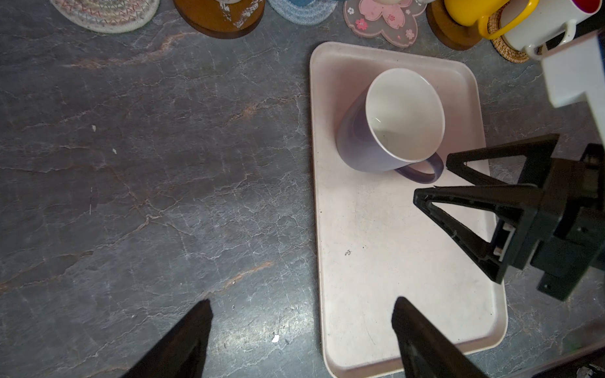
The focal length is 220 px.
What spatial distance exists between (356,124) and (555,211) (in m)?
0.16

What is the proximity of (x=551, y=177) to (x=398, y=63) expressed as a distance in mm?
241

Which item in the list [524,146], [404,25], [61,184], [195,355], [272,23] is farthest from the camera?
[404,25]

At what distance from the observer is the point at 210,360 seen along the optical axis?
0.23 m

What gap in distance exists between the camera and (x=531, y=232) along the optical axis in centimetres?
13.2

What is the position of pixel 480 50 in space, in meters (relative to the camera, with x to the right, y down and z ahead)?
(0.300, -0.220, 0.367)

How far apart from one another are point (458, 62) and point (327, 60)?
209 millimetres

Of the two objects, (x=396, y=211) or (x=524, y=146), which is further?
(x=396, y=211)

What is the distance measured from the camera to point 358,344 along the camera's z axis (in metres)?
0.26

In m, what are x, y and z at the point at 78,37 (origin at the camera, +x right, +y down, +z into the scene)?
(-0.234, -0.149, 0.227)

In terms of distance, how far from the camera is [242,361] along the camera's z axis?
234 millimetres

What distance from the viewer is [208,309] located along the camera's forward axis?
0.09 m

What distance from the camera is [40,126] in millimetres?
212

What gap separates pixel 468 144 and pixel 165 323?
0.45 metres

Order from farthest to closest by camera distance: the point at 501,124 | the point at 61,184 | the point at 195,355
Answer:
the point at 501,124, the point at 61,184, the point at 195,355

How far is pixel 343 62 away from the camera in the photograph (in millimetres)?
296

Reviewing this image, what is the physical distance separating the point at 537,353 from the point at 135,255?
1.818 feet

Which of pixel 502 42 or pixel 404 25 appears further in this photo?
pixel 502 42

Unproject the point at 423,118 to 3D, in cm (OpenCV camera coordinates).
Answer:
(13.2, -7.2, 24.0)

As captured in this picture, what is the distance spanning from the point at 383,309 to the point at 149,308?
0.26 meters

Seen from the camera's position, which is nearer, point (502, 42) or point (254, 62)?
point (254, 62)

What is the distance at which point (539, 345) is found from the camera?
0.33 m

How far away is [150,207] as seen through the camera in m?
0.23
